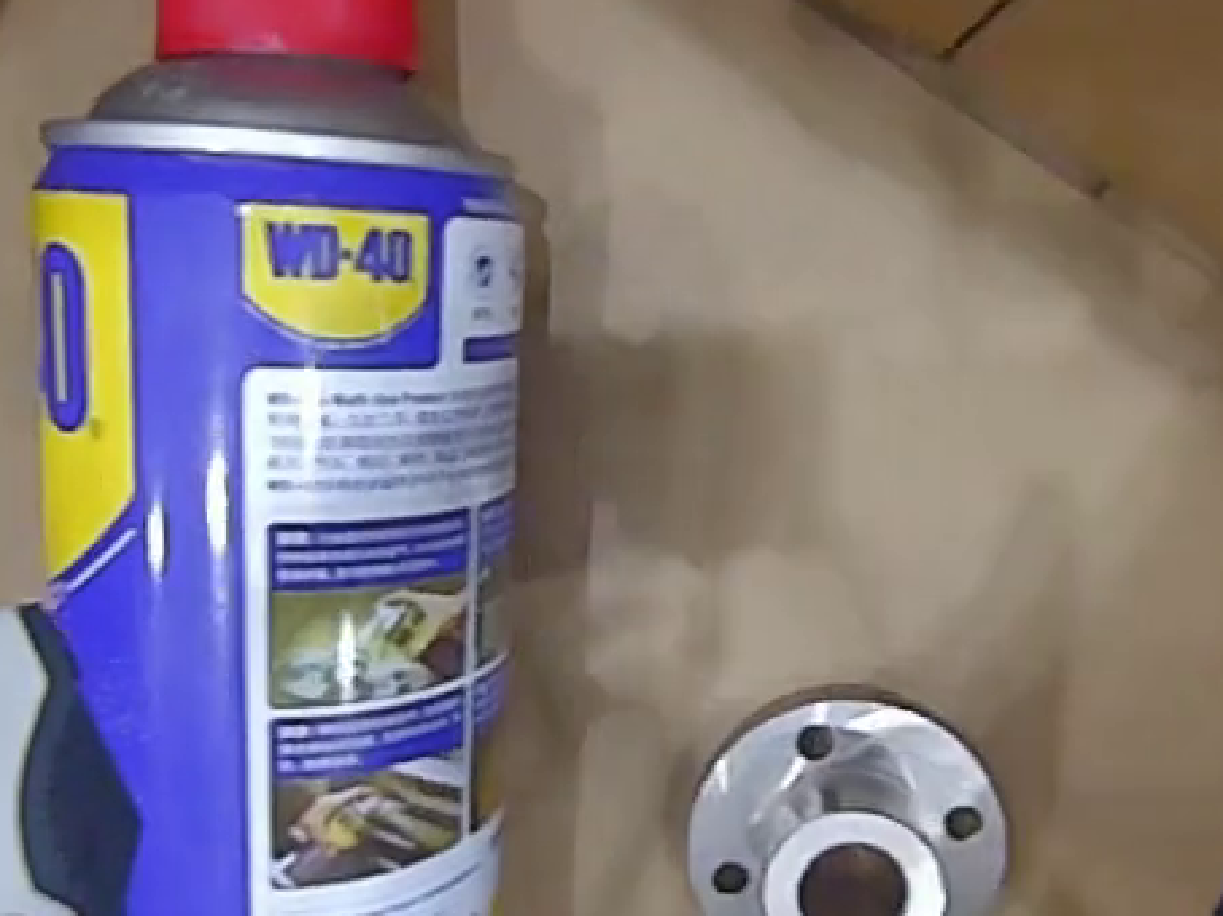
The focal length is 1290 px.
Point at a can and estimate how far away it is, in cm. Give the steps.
Position in the image: (281, 276)
Edges: (47, 546), (507, 546)
Size in the image = 507 - 47 = 460 px
True size: about 5.7 cm
Distance from the camera = focal length * true size / size in the image = 1290 * 5.7 / 460 = 16.0 cm
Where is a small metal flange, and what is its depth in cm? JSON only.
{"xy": [844, 849], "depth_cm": 21.6}
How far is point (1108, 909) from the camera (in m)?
0.234
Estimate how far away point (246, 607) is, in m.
0.156
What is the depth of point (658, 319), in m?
0.212
